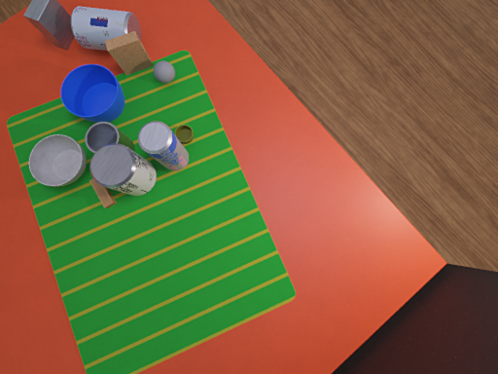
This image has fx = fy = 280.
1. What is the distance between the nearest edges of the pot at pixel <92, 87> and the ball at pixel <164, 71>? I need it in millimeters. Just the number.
69
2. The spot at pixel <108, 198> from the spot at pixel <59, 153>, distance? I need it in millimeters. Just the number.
139
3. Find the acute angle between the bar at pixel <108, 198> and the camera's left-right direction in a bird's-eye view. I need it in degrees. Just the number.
58
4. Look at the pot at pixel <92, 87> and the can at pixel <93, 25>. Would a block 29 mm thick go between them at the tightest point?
Yes.
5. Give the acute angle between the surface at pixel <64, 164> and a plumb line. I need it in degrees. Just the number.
90
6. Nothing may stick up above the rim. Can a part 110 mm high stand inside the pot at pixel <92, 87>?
No.
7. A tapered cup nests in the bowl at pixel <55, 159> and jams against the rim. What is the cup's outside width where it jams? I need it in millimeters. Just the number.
94
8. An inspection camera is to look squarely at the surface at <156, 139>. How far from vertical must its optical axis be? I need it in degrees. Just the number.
0
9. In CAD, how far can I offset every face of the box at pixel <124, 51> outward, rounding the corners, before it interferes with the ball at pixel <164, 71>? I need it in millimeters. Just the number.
20
